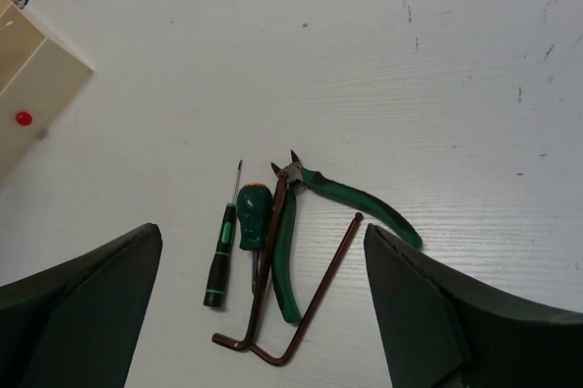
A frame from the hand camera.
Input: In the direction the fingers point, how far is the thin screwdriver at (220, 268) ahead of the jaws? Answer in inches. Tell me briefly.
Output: About 3.4 inches.
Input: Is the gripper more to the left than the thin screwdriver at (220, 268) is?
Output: No.
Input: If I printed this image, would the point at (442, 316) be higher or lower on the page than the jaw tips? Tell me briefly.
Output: The point at (442, 316) is lower in the image.
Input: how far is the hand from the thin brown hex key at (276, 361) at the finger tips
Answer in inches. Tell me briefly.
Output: Looks like 8.0 inches.
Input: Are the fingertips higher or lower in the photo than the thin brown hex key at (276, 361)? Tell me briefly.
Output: In the photo, the fingertips appear higher than the thin brown hex key at (276, 361).
